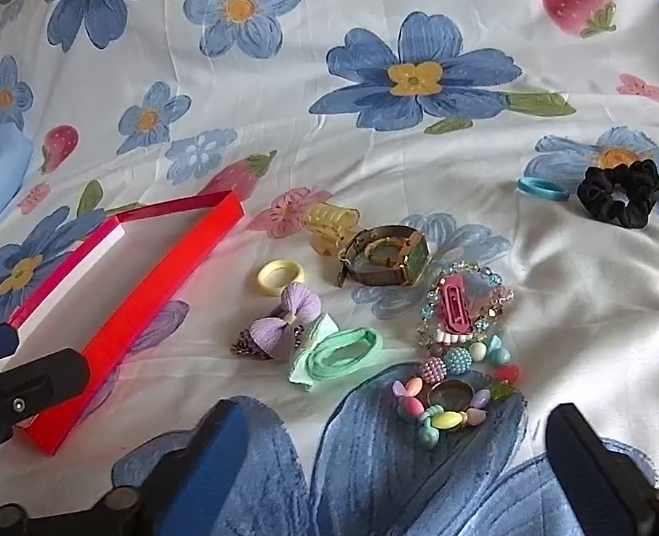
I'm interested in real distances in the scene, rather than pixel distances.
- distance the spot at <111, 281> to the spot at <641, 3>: 799 millimetres
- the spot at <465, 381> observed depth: 210 millimetres
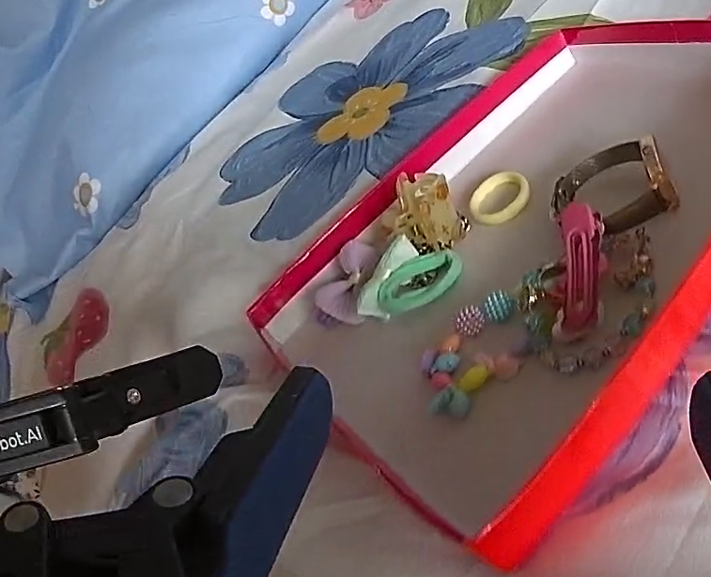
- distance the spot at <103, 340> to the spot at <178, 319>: 110 millimetres
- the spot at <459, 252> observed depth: 292 millimetres
